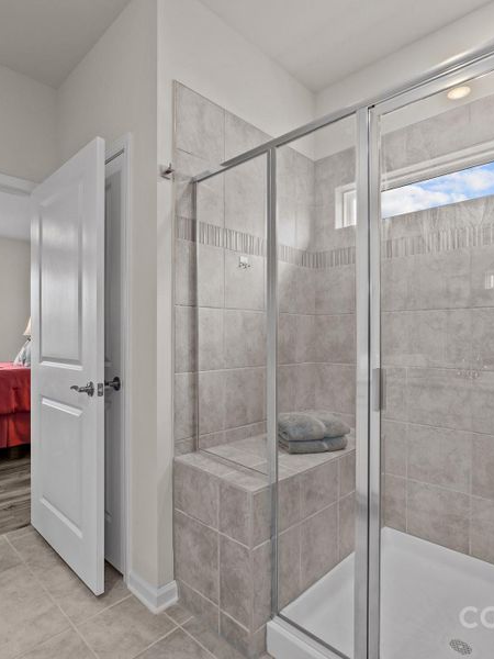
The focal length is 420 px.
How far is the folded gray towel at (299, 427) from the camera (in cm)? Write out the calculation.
Edges: (277, 426), (325, 426)
Real size ≈ 19.1 cm
Size in pixels = 325 - 277 = 48 px
Depth = focal length × real size / size in pixels = 420 × 19.1 / 48 = 167.1 cm
